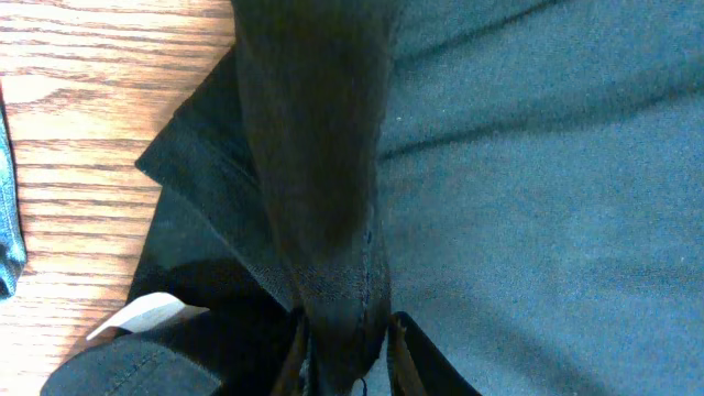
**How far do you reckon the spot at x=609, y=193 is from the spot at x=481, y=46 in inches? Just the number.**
2.8

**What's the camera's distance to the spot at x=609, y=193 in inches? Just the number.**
5.0

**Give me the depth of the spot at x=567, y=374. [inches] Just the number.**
5.9

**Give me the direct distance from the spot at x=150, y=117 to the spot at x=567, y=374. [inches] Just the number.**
7.6

